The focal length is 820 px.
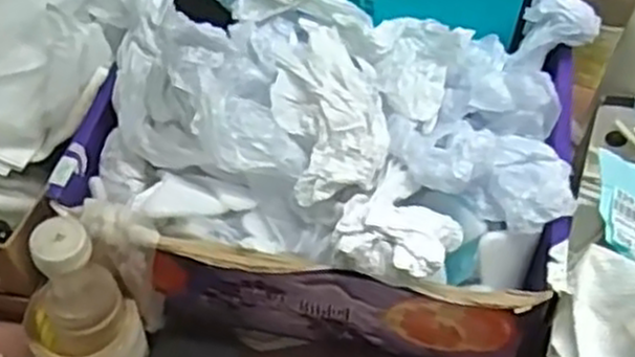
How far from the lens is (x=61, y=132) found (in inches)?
28.59

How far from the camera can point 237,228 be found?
0.67 metres

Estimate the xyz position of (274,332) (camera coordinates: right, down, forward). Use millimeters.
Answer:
(-38, 133, 708)

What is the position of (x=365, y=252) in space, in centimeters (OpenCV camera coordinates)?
(3.4, 5.3, 58.7)

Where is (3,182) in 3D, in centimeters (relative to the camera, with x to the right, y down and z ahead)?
(-28.3, 0.4, 74.2)

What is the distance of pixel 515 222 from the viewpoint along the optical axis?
1.968ft

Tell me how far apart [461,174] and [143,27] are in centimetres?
30.7

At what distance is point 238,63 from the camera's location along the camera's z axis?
28.29 inches

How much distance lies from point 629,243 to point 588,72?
0.905 ft

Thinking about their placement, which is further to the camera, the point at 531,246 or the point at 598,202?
the point at 598,202

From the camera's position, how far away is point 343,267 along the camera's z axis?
1.965 feet

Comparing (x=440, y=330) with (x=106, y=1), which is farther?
(x=106, y=1)

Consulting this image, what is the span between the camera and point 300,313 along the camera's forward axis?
0.69 metres

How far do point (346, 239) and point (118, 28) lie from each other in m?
0.31

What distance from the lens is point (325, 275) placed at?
0.62m

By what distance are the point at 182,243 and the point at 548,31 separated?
35.8 cm

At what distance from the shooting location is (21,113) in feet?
2.27

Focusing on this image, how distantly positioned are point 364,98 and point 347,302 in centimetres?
16.3

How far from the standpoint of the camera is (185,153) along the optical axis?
2.221ft

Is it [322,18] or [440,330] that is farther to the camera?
[322,18]
